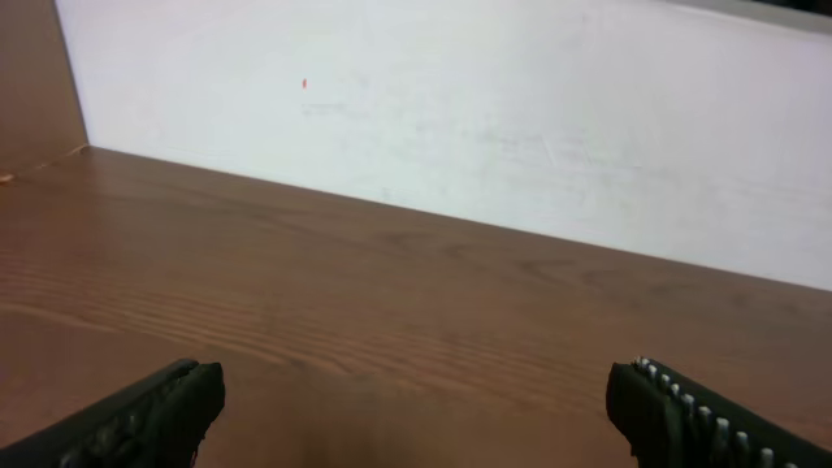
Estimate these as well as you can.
the wooden side board near (417, 333) distance (gripper tips) (centimetres): 37
